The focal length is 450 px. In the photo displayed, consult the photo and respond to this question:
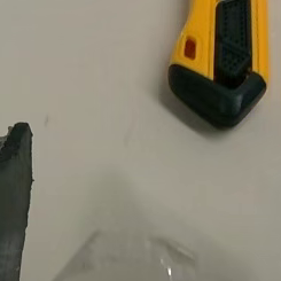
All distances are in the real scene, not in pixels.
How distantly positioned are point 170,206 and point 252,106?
0.147 feet

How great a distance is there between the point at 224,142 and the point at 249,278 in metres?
0.048

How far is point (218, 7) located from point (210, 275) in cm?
9.6

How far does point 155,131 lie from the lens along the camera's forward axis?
155 mm

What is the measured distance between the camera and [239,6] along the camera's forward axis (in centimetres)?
16.7

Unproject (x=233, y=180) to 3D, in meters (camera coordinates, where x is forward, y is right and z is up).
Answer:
(0.146, 0.030, -0.013)

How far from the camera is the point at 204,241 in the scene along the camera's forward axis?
13.3 cm

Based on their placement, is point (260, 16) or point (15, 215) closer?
point (15, 215)

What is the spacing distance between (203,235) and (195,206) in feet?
0.033

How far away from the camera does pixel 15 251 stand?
8.0cm

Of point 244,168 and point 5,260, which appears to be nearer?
point 5,260

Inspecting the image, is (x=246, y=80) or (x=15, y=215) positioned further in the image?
(x=246, y=80)

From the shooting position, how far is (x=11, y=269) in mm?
77

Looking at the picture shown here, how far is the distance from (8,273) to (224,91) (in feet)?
0.315

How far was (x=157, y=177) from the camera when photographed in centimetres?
14.5

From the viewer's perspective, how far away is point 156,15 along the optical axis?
18.0 cm

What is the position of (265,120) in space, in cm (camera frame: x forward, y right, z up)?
(16.0, 4.5, 0.7)

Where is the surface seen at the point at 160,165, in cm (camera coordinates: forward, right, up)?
(14.8, 0.6, -0.8)

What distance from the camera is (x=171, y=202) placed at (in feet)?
0.460

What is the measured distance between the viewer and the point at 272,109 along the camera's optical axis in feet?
0.534

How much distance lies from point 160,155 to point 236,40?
4.9 centimetres
